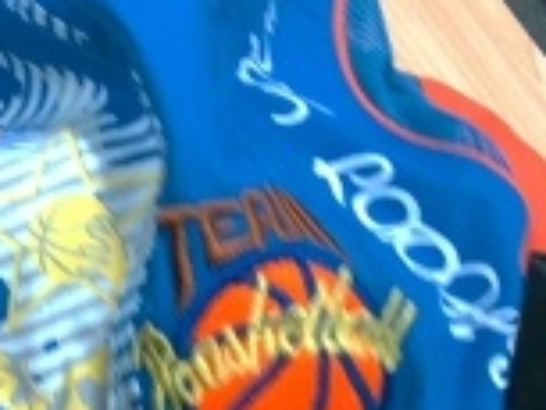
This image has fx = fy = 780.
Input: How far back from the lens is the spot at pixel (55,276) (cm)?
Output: Its depth is about 12.5 cm.
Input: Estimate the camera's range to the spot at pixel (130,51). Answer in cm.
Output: The camera is 12.5 cm from the spot at pixel (130,51).
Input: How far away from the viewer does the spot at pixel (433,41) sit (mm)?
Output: It's about 536 mm away.
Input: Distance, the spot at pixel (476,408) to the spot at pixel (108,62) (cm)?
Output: 8.3 cm
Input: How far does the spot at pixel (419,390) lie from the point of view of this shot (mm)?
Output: Roughly 124 mm from the viewpoint.
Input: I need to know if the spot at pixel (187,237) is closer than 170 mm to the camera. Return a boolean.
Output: true
